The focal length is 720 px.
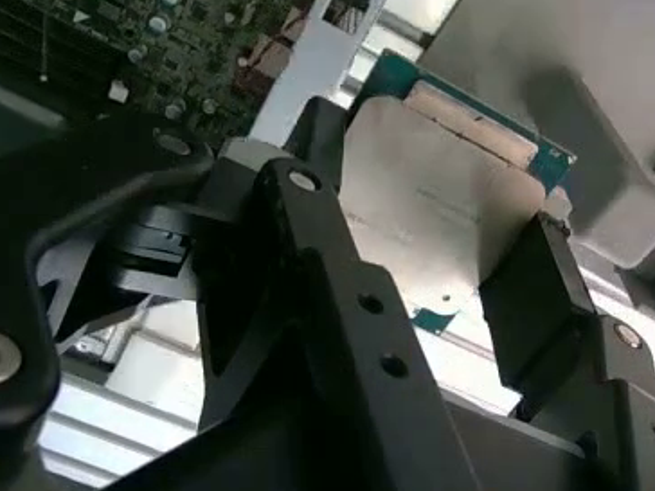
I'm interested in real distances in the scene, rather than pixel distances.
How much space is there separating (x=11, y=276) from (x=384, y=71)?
82mm

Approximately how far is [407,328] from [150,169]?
1.67 inches

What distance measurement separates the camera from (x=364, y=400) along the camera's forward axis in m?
0.07

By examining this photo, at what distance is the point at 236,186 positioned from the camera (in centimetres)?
11.8

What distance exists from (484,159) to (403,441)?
8.2 cm

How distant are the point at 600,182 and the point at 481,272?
124 millimetres

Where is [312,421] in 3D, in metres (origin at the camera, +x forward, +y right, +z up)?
(0.080, -0.002, -0.020)

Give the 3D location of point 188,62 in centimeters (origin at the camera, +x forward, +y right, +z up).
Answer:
(35.9, -6.9, 9.2)

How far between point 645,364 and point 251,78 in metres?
0.28

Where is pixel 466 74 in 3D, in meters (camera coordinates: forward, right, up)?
(0.363, 0.072, 0.089)

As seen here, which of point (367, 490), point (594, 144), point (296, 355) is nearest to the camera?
point (367, 490)

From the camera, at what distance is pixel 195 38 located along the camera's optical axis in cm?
35.2

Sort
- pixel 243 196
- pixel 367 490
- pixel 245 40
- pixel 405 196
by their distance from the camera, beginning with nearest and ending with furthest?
pixel 367 490
pixel 243 196
pixel 405 196
pixel 245 40

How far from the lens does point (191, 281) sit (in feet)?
0.37

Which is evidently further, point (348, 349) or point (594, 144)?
point (594, 144)

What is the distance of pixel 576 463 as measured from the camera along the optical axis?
9.1cm

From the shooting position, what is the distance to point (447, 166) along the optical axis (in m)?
0.14

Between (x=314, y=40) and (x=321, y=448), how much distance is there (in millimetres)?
142

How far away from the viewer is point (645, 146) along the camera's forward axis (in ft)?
1.23

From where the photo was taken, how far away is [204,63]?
0.36 meters

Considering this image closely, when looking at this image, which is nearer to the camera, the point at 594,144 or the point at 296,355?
the point at 296,355

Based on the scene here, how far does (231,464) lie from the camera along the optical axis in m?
0.07

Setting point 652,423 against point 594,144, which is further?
point 594,144
